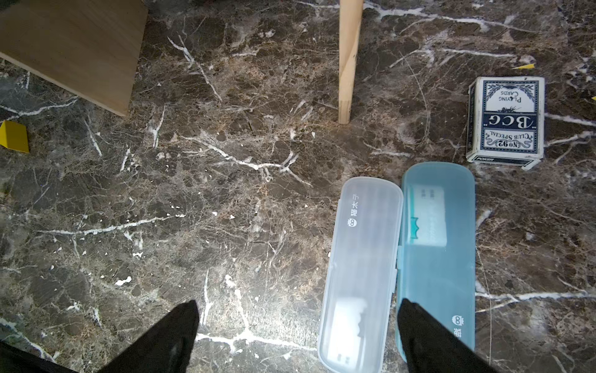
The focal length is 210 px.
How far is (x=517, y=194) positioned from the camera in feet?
0.801

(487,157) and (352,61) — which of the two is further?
(487,157)

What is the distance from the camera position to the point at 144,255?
1.083 ft

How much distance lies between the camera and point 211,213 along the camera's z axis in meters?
0.317

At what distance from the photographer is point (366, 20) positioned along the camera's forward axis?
12.11 inches

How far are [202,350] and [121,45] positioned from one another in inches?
18.53

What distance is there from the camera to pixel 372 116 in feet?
0.948

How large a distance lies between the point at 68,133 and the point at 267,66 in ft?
1.316

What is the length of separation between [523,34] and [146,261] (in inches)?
23.60

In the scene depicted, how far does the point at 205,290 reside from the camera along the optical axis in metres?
0.302

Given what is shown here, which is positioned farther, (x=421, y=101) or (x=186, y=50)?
(x=186, y=50)

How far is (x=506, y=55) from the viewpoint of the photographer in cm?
26.5

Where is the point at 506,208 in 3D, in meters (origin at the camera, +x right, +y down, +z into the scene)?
(0.248, 0.017, 0.245)

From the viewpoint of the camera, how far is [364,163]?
11.18 inches

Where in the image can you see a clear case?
(364, 264)

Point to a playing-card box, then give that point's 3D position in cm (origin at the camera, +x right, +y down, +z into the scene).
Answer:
(506, 122), at (24.2, -7.4, 23.8)

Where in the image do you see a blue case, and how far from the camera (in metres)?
[441, 245], 0.239 metres

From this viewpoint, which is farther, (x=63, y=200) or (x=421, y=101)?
(x=63, y=200)

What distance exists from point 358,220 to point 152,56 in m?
0.445

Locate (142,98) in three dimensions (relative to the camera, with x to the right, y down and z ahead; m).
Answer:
(-0.273, -0.156, 0.373)
